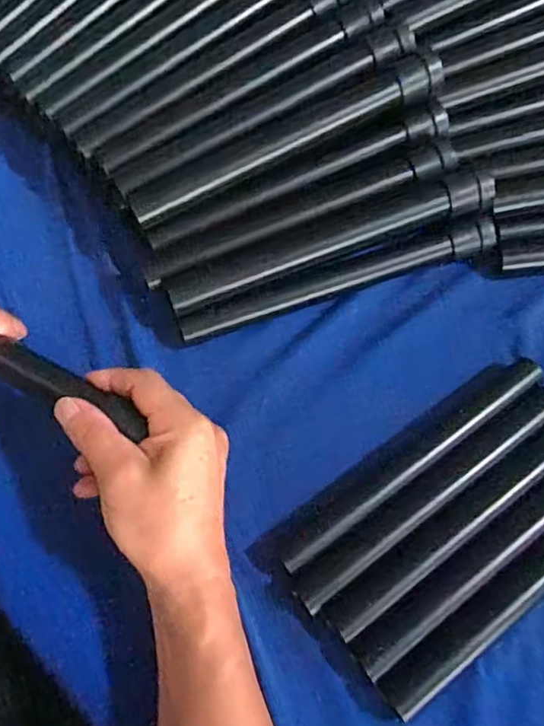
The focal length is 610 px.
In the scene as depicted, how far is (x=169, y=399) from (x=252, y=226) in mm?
171

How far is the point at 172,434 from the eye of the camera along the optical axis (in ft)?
1.071

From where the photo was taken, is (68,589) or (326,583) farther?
(68,589)

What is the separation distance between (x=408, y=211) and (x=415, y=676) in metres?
0.309

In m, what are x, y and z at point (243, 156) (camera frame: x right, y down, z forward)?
(-0.019, -0.146, 0.448)

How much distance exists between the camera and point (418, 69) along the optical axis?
0.455 metres

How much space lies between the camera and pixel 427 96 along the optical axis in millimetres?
460

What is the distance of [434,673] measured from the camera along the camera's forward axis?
32.6 cm

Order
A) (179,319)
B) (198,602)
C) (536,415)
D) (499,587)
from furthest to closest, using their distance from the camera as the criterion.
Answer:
(179,319) > (536,415) > (499,587) > (198,602)

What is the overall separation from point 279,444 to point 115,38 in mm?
347

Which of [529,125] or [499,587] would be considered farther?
[529,125]

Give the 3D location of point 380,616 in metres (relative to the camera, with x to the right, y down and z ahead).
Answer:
(0.064, 0.150, 0.343)

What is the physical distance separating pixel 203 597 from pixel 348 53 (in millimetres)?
401

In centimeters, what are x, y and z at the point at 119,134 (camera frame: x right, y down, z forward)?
(-11.1, -16.7, 46.9)

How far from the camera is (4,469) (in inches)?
17.53

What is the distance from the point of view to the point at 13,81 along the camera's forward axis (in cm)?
50.7

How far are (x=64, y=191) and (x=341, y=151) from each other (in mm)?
224

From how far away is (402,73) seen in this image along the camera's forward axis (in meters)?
0.456

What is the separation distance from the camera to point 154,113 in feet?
1.552

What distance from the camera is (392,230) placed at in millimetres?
443

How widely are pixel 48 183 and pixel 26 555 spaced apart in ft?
0.973

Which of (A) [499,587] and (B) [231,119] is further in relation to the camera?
(B) [231,119]

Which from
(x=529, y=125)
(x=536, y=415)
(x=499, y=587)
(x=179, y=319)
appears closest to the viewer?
(x=499, y=587)
